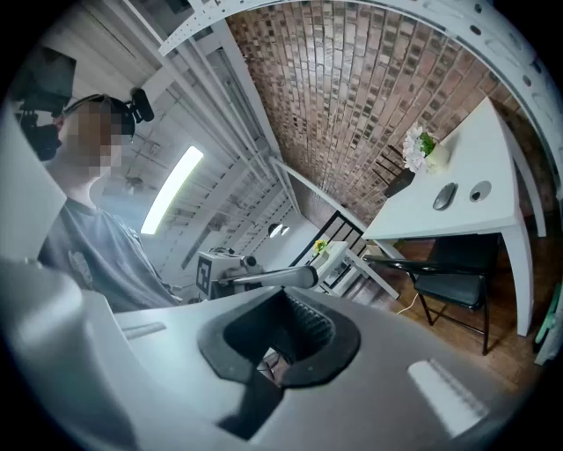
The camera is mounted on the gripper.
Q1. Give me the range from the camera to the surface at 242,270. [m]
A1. 0.19m

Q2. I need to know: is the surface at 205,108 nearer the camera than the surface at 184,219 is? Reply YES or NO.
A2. YES

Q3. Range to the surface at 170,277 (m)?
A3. 2.70m

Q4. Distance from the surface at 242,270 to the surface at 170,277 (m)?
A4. 4.14m

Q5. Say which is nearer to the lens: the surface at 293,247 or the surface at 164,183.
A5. The surface at 164,183

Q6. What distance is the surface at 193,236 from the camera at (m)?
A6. 2.56m

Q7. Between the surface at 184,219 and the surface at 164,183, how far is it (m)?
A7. 1.52m

